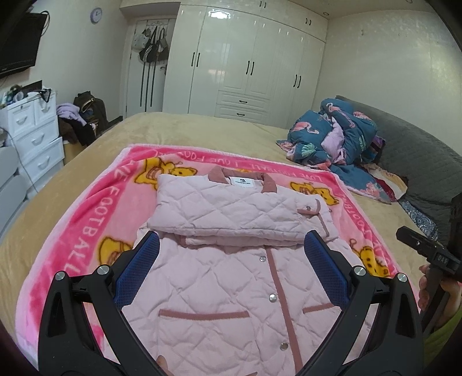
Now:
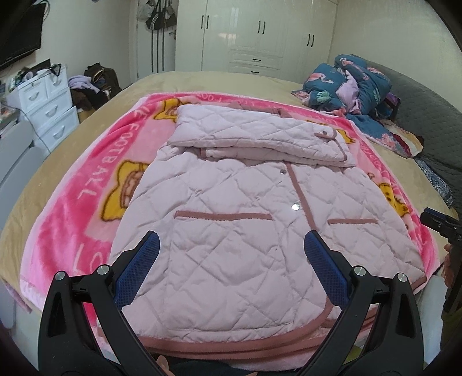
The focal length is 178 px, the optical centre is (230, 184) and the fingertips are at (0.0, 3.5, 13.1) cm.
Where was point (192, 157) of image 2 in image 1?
[172, 245]
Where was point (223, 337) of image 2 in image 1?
out of view
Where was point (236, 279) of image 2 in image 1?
[217, 370]
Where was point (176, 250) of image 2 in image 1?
[163, 344]
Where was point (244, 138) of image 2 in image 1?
[225, 229]
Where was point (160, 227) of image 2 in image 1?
[146, 325]
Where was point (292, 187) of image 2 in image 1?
[271, 278]
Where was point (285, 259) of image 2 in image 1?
[259, 351]
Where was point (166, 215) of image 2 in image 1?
[151, 313]
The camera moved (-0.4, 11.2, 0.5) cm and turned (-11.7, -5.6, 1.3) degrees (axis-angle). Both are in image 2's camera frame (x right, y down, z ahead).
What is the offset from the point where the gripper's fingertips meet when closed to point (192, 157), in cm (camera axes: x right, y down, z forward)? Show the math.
Match in image 1: (172, 245)
Lens distortion: too large to triangulate
Estimated depth ≈ 36.2 cm
Right of the camera ≈ -8.0 cm
Down from the camera ≈ -5.5 cm
Offset = (right, down, depth) - fingertips = (-8.0, -5.5, 36.2) - (0.0, 3.5, 13.1) = (-8.0, -9.0, 23.1) cm
Between the fingers? no
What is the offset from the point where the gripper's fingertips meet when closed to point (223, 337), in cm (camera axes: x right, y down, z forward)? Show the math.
Match in image 1: out of view, so can't triangulate
Estimated depth ≈ 13.6 cm
Right of the camera ≈ -0.8 cm
Down from the camera ≈ 16.2 cm
Offset = (right, down, depth) - fingertips = (-0.8, 16.2, 13.6) - (0.0, 3.5, 13.1) = (-0.8, 12.7, 0.5) cm
Between the fingers? no
